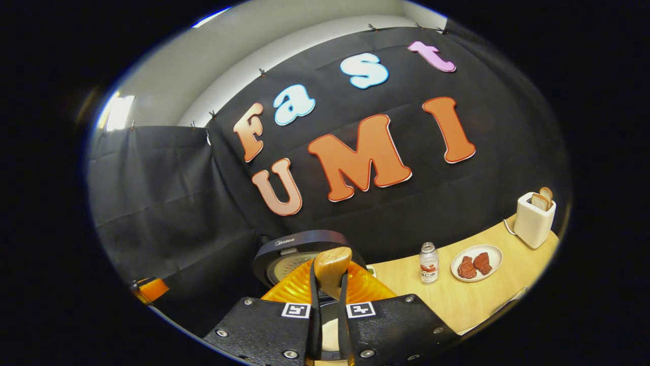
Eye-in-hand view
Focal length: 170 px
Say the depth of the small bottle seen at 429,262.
About 35.2 cm
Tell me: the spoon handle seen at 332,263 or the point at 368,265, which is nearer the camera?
The spoon handle seen at 332,263
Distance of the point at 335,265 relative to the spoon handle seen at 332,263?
About 0.2 cm
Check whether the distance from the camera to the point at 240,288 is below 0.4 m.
No
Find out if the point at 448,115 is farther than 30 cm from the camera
Yes
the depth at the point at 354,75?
About 55.0 cm
